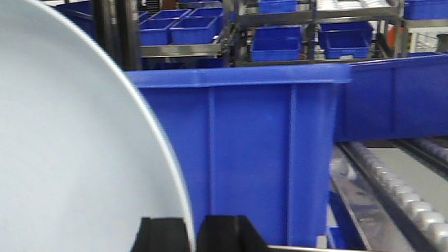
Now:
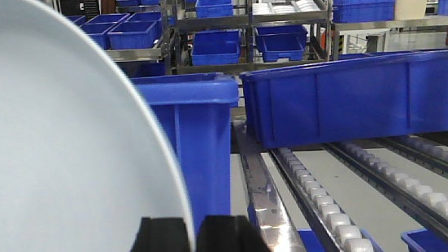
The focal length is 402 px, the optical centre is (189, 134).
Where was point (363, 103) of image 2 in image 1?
[442, 100]
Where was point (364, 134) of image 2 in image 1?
[442, 132]
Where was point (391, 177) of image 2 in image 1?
out of view
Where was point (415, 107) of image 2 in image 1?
out of view
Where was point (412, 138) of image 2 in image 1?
out of view
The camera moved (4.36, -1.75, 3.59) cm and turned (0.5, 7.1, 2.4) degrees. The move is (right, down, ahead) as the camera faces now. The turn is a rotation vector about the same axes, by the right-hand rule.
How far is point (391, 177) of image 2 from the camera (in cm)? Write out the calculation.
Same point in image 1: out of view, so can't triangulate
Estimated depth ≈ 65.7 cm
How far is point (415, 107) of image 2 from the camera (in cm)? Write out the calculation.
Same point in image 1: out of view, so can't triangulate
Estimated depth ≈ 86.9 cm
